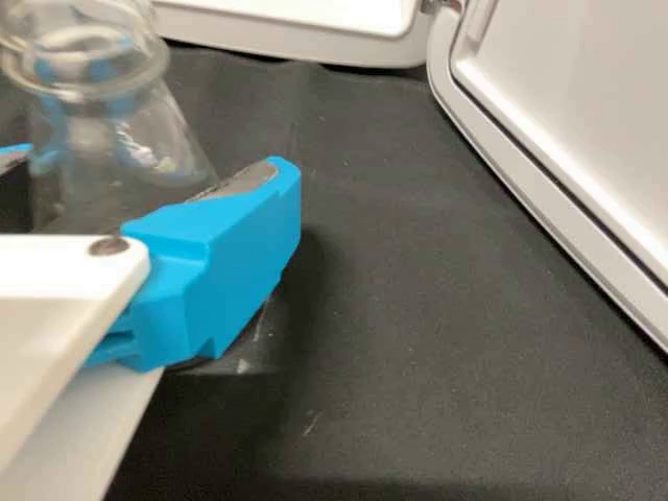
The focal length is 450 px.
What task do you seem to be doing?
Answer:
Handling a glass flask
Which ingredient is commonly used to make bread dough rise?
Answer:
Yeast
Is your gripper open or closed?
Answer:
The gripper is open.
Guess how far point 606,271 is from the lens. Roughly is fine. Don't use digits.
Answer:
Twenty-one centimetres
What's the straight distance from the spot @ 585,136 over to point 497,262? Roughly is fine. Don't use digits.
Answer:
Seven centimetres
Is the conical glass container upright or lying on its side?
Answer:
The glass container is upright.
